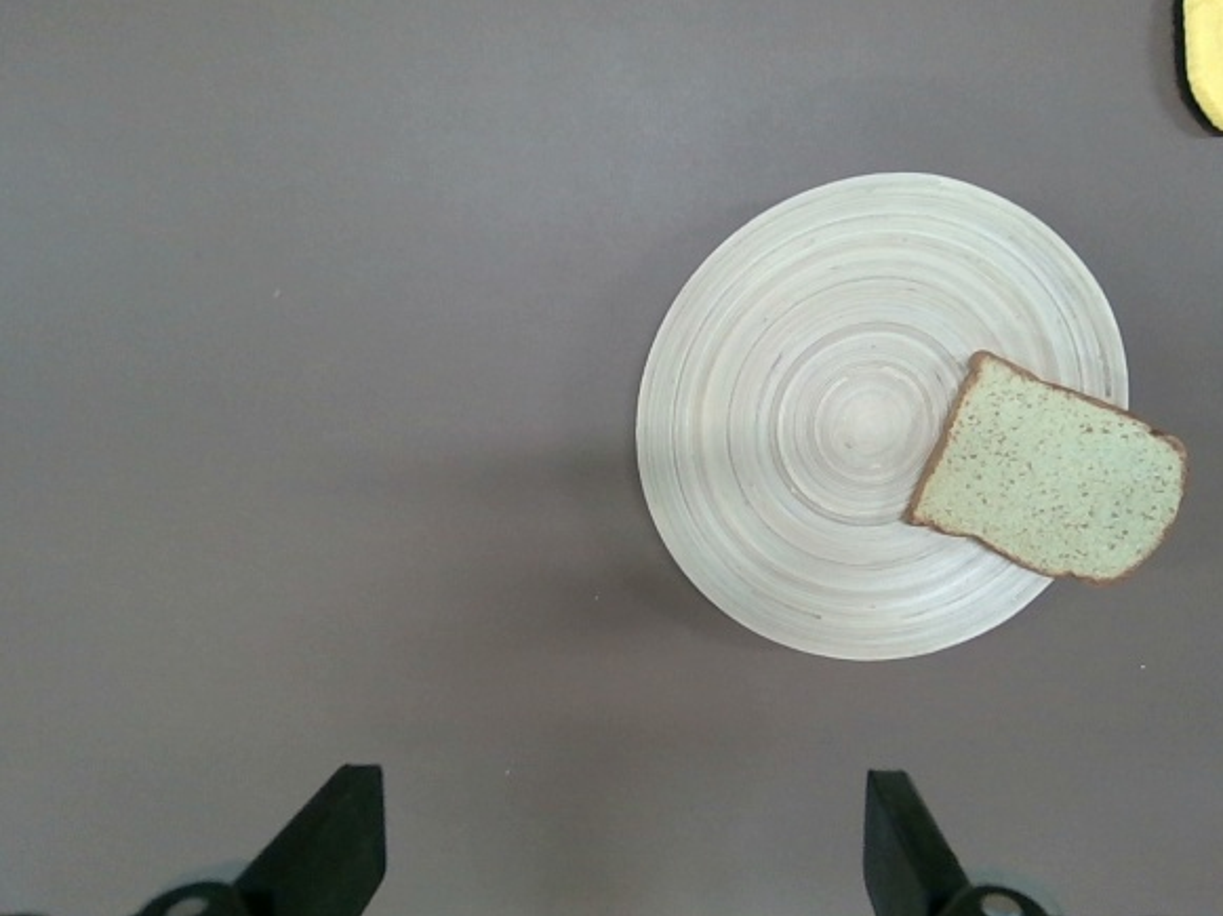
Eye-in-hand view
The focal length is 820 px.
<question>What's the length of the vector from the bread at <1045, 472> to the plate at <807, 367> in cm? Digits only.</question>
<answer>15.6</answer>
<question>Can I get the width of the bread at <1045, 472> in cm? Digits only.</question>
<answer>13.9</answer>
